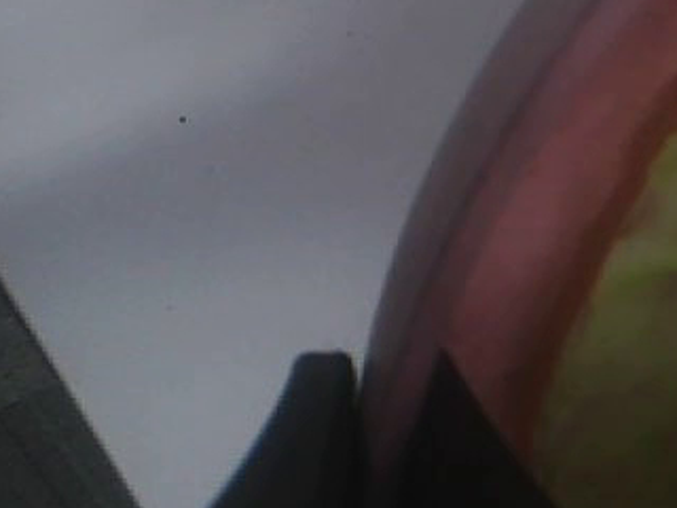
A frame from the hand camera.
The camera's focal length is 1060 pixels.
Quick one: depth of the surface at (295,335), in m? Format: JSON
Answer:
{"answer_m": 0.278}
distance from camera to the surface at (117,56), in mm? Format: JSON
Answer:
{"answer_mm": 233}
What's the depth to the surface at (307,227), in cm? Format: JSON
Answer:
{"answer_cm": 26.5}
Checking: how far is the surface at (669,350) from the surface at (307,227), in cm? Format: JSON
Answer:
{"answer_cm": 14.7}
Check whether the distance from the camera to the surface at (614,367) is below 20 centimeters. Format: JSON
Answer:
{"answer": true}
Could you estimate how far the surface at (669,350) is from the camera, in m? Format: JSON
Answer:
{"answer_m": 0.127}
